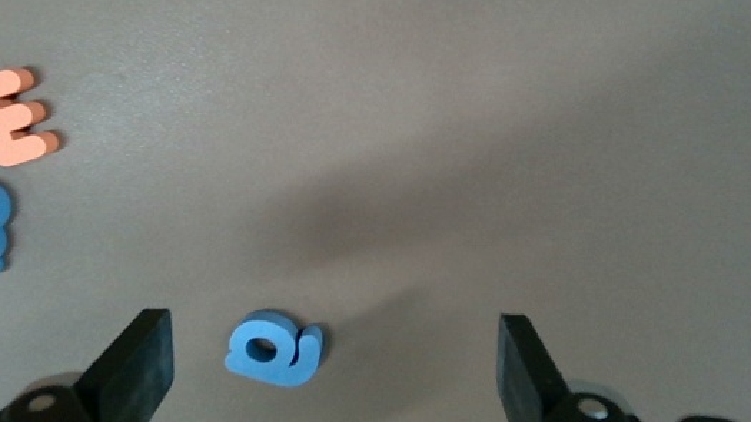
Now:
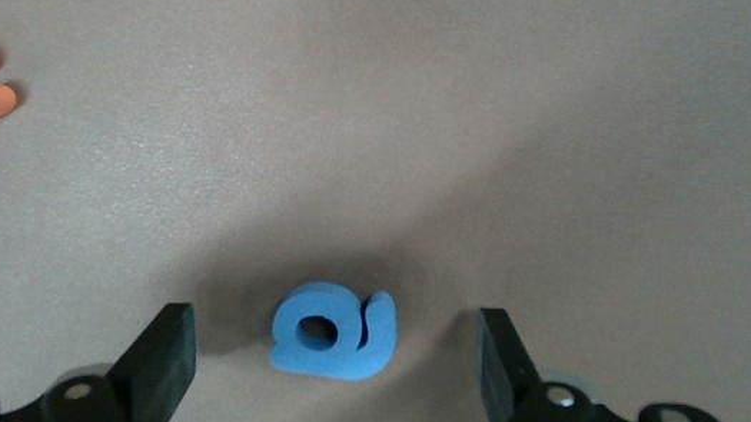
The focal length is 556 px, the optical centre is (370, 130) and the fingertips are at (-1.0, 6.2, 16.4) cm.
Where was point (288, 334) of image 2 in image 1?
[240, 348]
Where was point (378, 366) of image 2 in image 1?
[303, 379]
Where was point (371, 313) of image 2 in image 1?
[302, 341]
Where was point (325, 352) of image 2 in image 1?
[266, 364]
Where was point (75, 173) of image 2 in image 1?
[98, 202]
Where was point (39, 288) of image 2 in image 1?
[58, 282]
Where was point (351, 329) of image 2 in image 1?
[287, 350]
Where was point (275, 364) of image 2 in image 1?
[228, 367]
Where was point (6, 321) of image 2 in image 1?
[29, 302]
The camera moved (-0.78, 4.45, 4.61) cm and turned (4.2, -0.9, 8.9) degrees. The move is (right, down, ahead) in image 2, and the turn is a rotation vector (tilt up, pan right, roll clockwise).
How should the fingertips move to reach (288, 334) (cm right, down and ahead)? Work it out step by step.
In image 1: (240, 348)
Lens distortion: small
Corrected for the turn = (240, 348) rotated by (-4.2, 0.9, -8.9) degrees = (284, 413)
Shift in y = 413 - 334 = 79 px
Pixels from centre = 413 - 130 = 283 px
Depth = (focal length × move down - pixels from centre × move ahead) / shift = (556 × 4.45 - 283 × 4.61) / 79 = (2474.2 - 1304.63) / 79 = 1169.57 / 79 = 14.8 cm
Right of the camera = (x - centre x) × depth / focal length = (288 - 370) × 14.8 / 556 = -2.2 cm
Down from the camera = (y - centre y) × depth / focal length = (334 - 130) × 14.8 / 556 = 5.4 cm
From the fingertips = (right, down, depth) - fingertips = (-2.2, 5.4, 14.8) - (-1.0, 6.2, 16.4) = (-1.2, -0.8, -1.6) cm
Is that point where the fingertips would close? yes
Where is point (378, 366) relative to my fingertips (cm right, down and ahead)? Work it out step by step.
In image 1: (303, 379)
Lens distortion: small
Corrected for the turn = (303, 379) rotated by (-4.2, 0.9, -8.9) degrees = (353, 436)
Shift in y = 436 - 366 = 70 px
Pixels from centre = 436 - 130 = 306 px
Depth = (focal length × move down - pixels from centre × move ahead) / shift = (556 × 4.45 - 306 × 4.61) / 70 = (2474.2 - 1410.66) / 70 = 1063.54 / 70 = 15.2 cm
Right of the camera = (x - centre x) × depth / focal length = (378 - 370) × 15.2 / 556 = 0.2 cm
Down from the camera = (y - centre y) × depth / focal length = (366 - 130) × 15.2 / 556 = 6.5 cm
From the fingertips = (right, down, depth) - fingertips = (0.2, 6.5, 15.2) - (-1.0, 6.2, 16.4) = (1.2, 0.3, -1.2) cm
Is that point where the fingertips would close? yes
